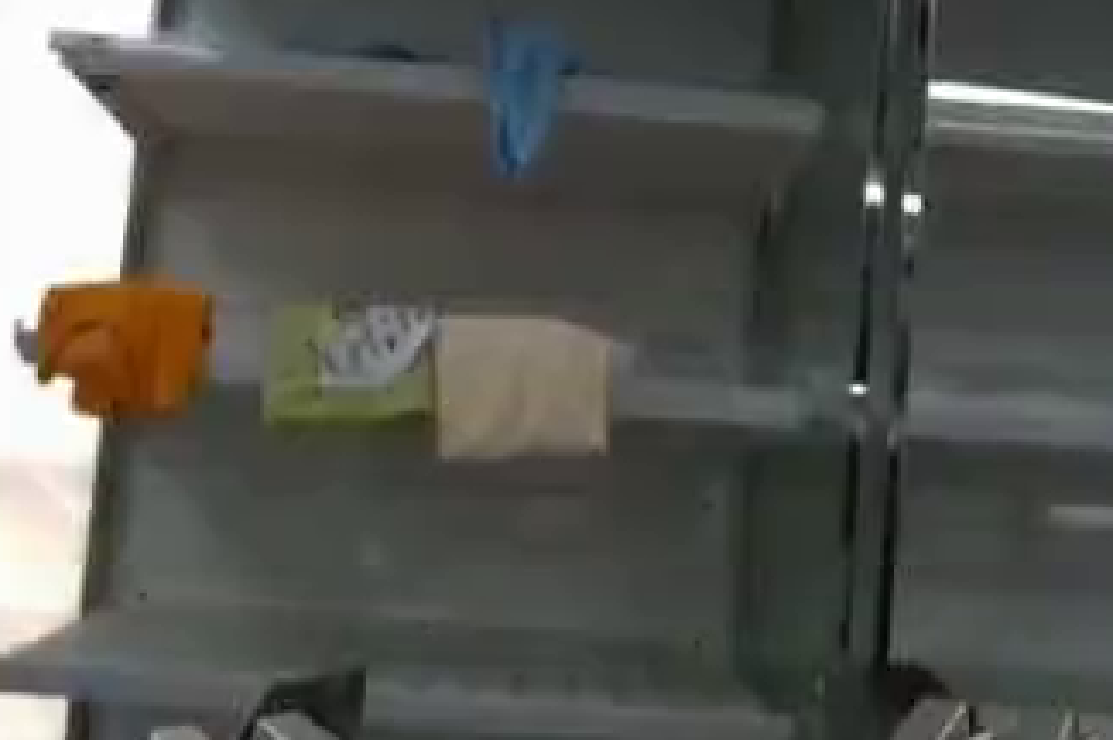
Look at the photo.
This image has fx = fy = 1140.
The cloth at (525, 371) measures 0.19 m across.
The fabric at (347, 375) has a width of 0.18 m.
